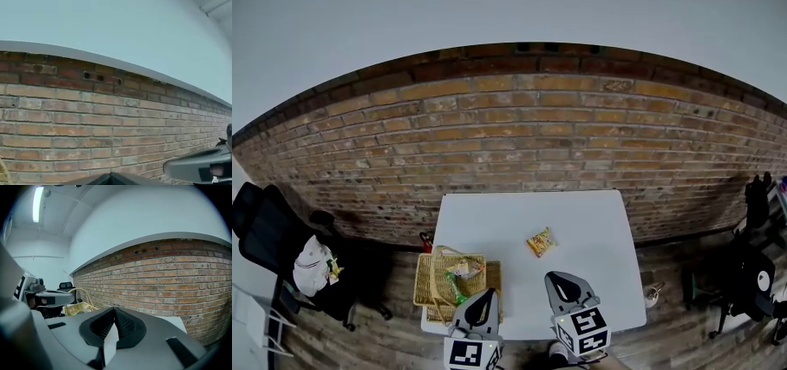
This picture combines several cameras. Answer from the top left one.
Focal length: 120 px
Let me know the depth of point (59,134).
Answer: About 50.5 cm.
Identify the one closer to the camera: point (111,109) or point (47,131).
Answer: Point (47,131).
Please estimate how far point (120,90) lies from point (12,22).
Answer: About 62.7 cm.
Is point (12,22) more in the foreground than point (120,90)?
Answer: Yes.
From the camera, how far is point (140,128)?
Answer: About 71.5 cm.
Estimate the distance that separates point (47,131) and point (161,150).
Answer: About 73.9 cm.
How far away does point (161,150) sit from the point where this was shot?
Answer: About 76.2 cm.
